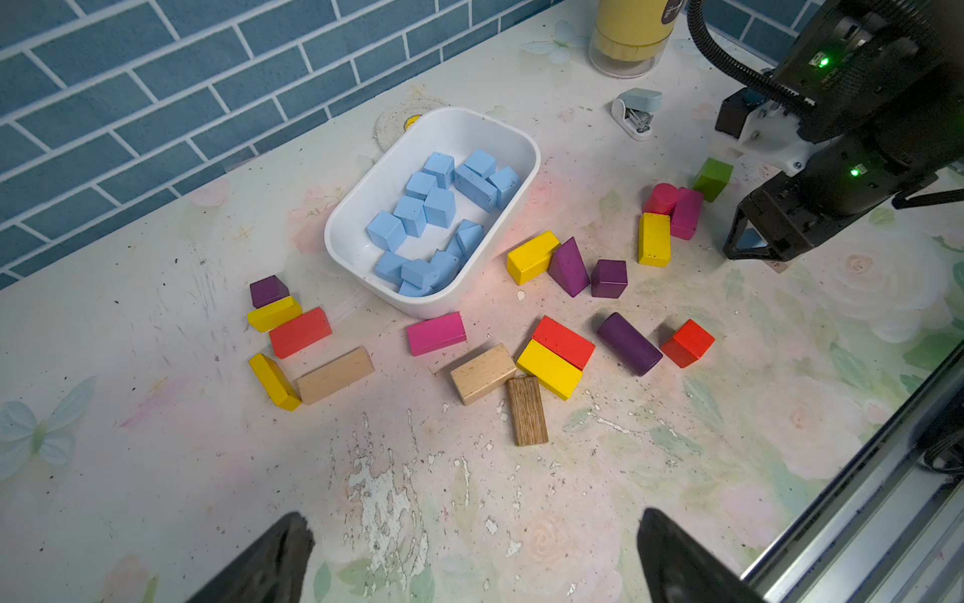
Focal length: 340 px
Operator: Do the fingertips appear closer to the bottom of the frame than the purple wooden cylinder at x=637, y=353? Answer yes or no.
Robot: Yes.
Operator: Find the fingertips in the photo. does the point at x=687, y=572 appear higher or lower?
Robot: In the photo, the point at x=687, y=572 appears lower than the fingertips.
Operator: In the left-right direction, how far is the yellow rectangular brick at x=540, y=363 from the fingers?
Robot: Best guess: 69 millimeters right.
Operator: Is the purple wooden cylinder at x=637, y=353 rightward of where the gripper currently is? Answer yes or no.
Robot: Yes
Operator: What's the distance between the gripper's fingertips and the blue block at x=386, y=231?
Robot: The gap is 344 millimeters.
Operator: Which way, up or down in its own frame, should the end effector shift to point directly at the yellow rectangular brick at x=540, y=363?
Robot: It's down in the gripper's frame.
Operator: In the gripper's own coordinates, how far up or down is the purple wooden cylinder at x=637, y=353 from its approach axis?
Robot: It's 82 millimeters down in the gripper's frame.
